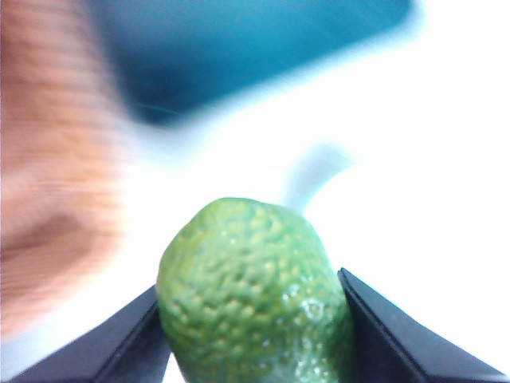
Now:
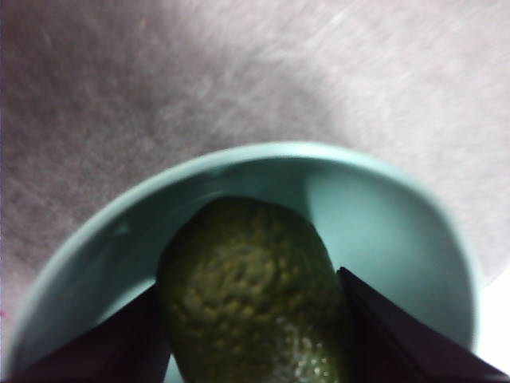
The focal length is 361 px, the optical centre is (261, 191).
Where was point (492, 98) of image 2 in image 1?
[447, 193]
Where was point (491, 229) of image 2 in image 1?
[440, 254]
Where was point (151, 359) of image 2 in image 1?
on the gripper
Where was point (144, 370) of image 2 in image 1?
on the gripper
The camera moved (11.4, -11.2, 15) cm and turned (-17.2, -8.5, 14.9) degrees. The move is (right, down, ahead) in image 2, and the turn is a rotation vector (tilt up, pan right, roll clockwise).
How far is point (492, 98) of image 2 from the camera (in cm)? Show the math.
Match in image 1: (447, 193)
Lens distortion: small
With the camera's turn undone = (447, 193) rotated by (17.2, 8.5, -14.9) degrees = (515, 11)
Parallax in y = 11 − 98 = -87 px
Pixels from centre = 11 − 191 = -180 px
Depth = (focal length × move down − pixels from centre × move ahead) / parallax = (361 × (-11.2) − (-180) × 15) / (-87) = (-4043.2 − (-2700)) / (-87) = -1343.2 / (-87) = 15.4 cm
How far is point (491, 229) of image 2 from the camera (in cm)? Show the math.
Match in image 1: (440, 254)
Lens distortion: small
With the camera's turn undone = (440, 254) rotated by (17.2, 8.5, -14.9) degrees = (512, 85)
Parallax in y = 85 − 229 = -144 px
Pixels from centre = 85 − 191 = -106 px
Depth = (focal length × move down − pixels from centre × move ahead) / parallax = (361 × (-11.2) − (-106) × 15) / (-144) = (-4043.2 − (-1590)) / (-144) = -2453.2 / (-144) = 17.0 cm
